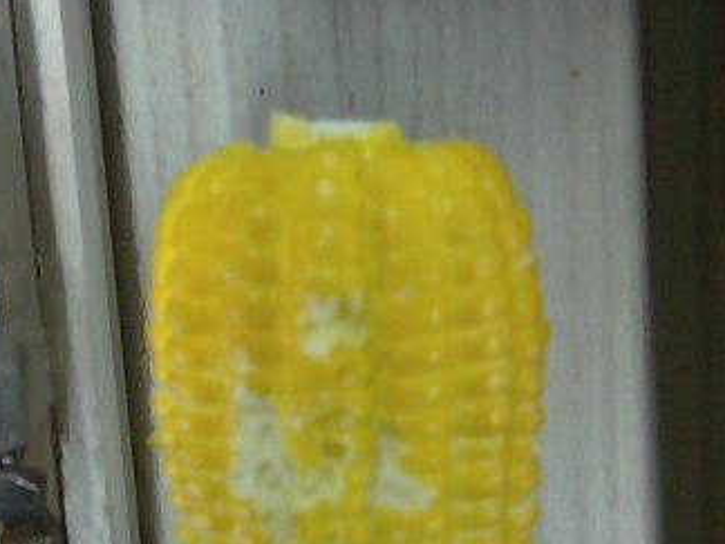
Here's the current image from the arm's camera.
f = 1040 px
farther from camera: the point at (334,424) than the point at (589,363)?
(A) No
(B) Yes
A
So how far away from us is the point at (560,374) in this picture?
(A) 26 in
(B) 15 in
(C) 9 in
C
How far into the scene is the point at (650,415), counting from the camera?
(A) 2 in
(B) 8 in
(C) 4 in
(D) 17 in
B
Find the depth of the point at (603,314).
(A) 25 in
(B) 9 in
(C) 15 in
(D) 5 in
B
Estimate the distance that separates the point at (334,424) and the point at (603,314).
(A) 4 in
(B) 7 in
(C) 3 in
A
